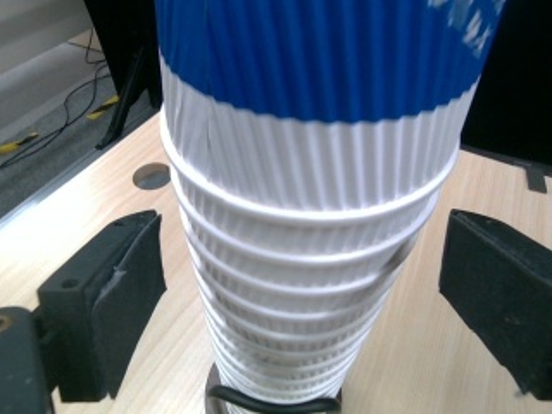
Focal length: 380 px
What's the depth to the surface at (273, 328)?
Somewhere near 4.4 inches.

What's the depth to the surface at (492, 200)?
Somewhere near 17.7 inches.

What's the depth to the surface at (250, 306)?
Somewhere near 3.9 inches.

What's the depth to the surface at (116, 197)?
Somewhere near 17.3 inches.

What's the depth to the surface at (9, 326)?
Somewhere near 2.4 inches.

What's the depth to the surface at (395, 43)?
Somewhere near 2.3 inches.

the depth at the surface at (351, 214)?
3.2 inches.

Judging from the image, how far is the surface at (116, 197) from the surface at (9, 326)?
I get 16.0 inches.

